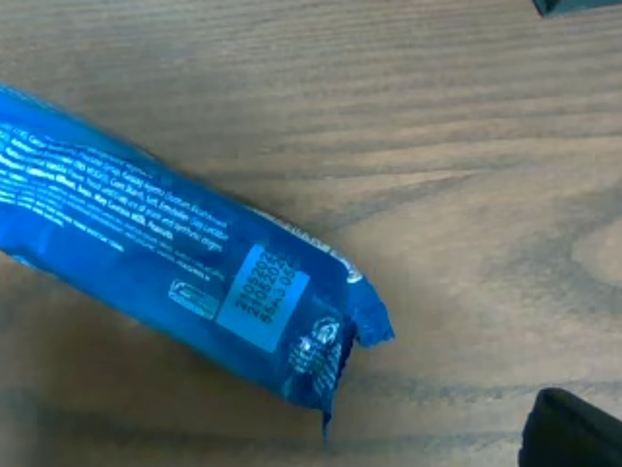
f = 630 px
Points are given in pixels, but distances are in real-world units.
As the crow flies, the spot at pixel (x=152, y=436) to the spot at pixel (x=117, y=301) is 4 centimeters.
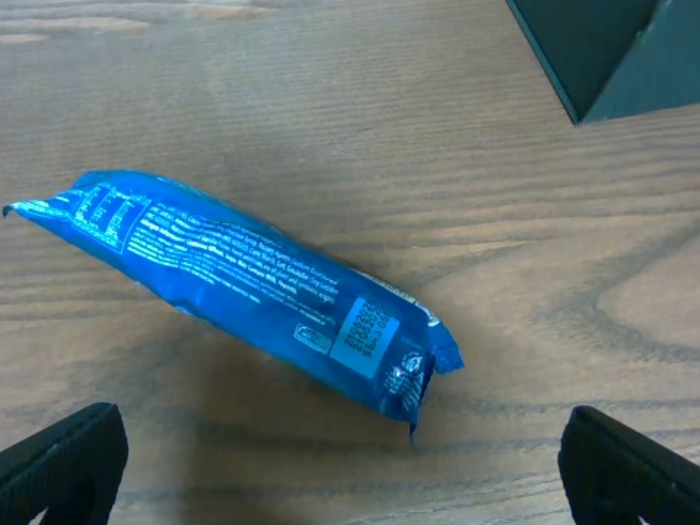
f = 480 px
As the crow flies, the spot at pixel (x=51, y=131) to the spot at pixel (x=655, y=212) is 31 centimeters.
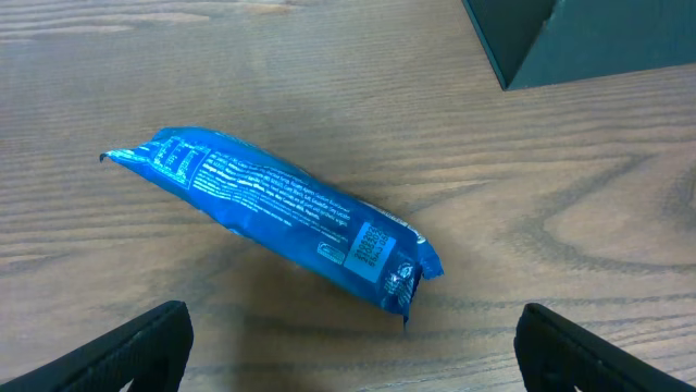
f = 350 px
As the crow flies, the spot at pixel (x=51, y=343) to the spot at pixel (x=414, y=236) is 20 centimeters.
